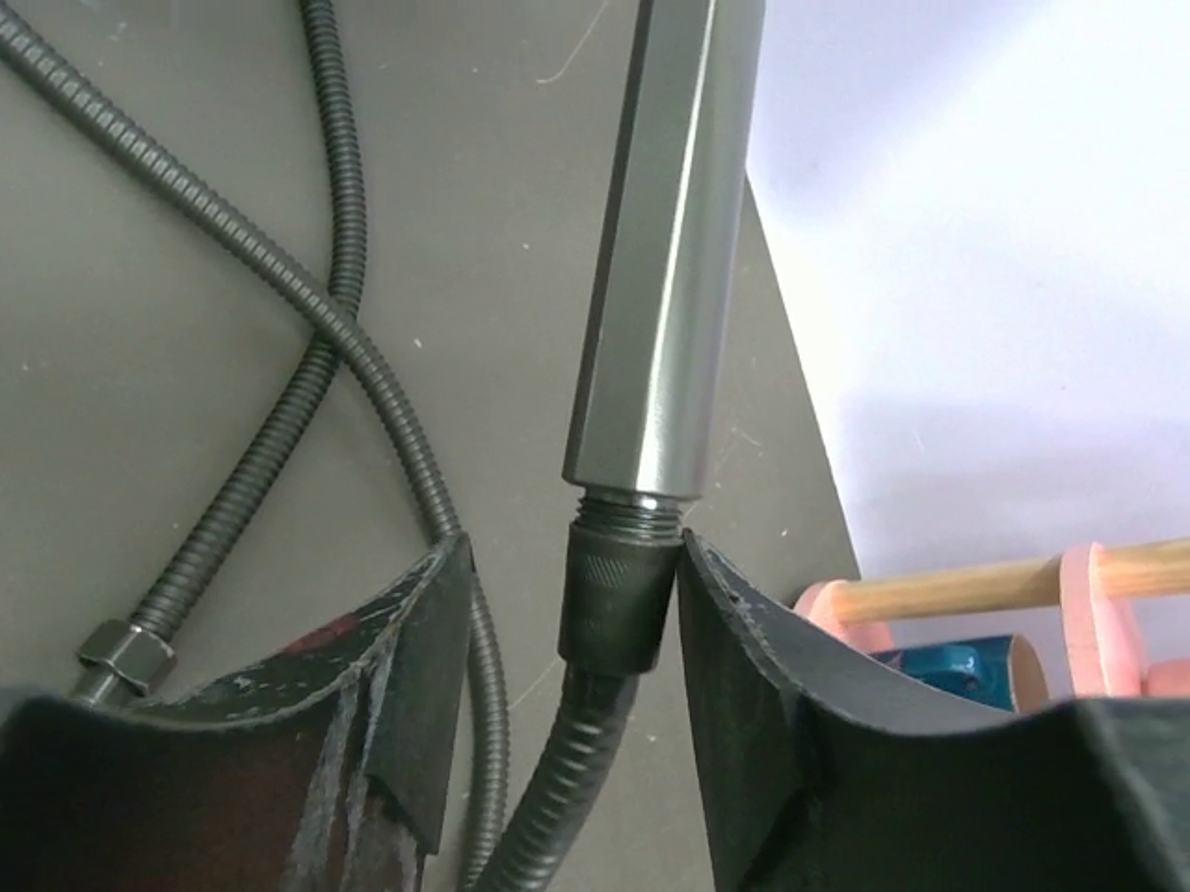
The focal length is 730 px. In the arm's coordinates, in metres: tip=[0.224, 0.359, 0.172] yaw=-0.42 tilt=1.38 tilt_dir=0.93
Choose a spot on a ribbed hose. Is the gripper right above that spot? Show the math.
Ribbed hose: at (568, 779)
Going straight down, the gripper lands at: (576, 550)
Gap right in the image ≈ 0.003 m
Gap up in the image ≈ -0.043 m
Image right, in the arm's axes = (cos(yaw), sin(yaw)) = (cos(-0.42), sin(-0.42)) = (0.913, -0.408)
Image up, in the arm's axes = (-sin(yaw), cos(yaw)) = (0.408, 0.913)
Move = gap right * image right + gap up * image up = 0.003 * (0.913, -0.408) + (-0.043) * (0.408, 0.913) = (-0.015, -0.040) m
New position = tip + move = (0.224, 0.359) + (-0.015, -0.040) = (0.209, 0.319) m
Length of the move = sqrt((-0.015)^2 + (-0.040)^2) = 0.043 m
Lined up (within 0.02 m)? 0.043 >= 0.02, so no
